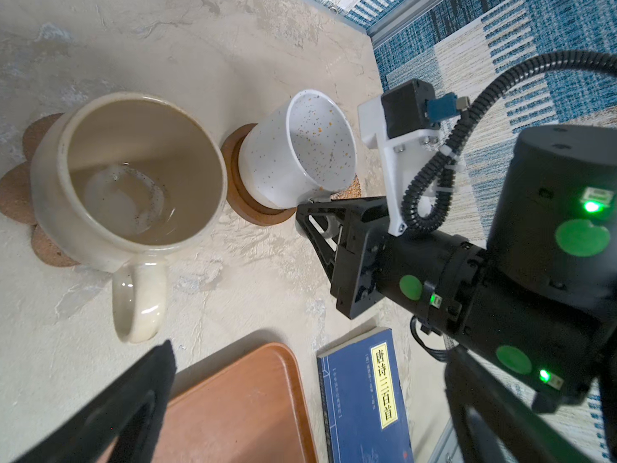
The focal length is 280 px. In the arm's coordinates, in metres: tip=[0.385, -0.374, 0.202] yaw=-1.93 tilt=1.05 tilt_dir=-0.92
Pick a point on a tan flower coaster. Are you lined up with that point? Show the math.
Tan flower coaster: at (14, 194)
Going straight down, the gripper lands at: (144, 338)
Offset right in the image ≈ -0.093 m
Offset up in the image ≈ 0.084 m
Image right, in the arm's axes = (cos(yaw), sin(yaw)) = (cos(-1.93), sin(-1.93)) = (-0.352, -0.936)
Image up, in the arm's axes = (-sin(yaw), cos(yaw)) = (0.936, -0.352)
Move = offset right × image right + offset up × image up = -0.093 × (-0.352, -0.936) + 0.084 × (0.936, -0.352) = (0.111, 0.057) m
Goal = tip + move = (0.385, -0.374) + (0.111, 0.057) = (0.496, -0.317) m
Distance to move = √(0.111² + 0.057²) = 0.125 m
Lined up (within 0.02 m)? 0.125 ≥ 0.02, so no
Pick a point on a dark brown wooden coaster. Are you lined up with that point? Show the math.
Dark brown wooden coaster: at (243, 203)
Going straight down, the gripper lands at: (144, 338)
Offset right in the image ≈ 0.067 m
Offset up in the image ≈ 0.117 m
Image right, in the arm's axes = (cos(yaw), sin(yaw)) = (cos(-1.93), sin(-1.93)) = (-0.352, -0.936)
Image up, in the arm's axes = (-sin(yaw), cos(yaw)) = (0.936, -0.352)
Move = offset right × image right + offset up × image up = 0.067 × (-0.352, -0.936) + 0.117 × (0.936, -0.352) = (0.086, -0.104) m
Goal = tip + move = (0.385, -0.374) + (0.086, -0.104) = (0.471, -0.478) m
Distance to move = √(0.086² + (-0.104)²) = 0.135 m
Lined up (within 0.02 m)? 0.135 ≥ 0.02, so no
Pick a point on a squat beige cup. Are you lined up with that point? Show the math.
Squat beige cup: at (125, 178)
Going straight down, the gripper lands at: (144, 338)
Offset right in the image ≈ -0.037 m
Offset up in the image ≈ 0.112 m
Image right, in the arm's axes = (cos(yaw), sin(yaw)) = (cos(-1.93), sin(-1.93)) = (-0.352, -0.936)
Image up, in the arm's axes = (-sin(yaw), cos(yaw)) = (0.936, -0.352)
Move = offset right × image right + offset up × image up = -0.037 × (-0.352, -0.936) + 0.112 × (0.936, -0.352) = (0.118, -0.005) m
Goal = tip + move = (0.385, -0.374) + (0.118, -0.005) = (0.503, -0.379) m
Distance to move = √(0.118² + (-0.005)²) = 0.118 m
Lined up (within 0.02 m)? 0.118 ≥ 0.02, so no
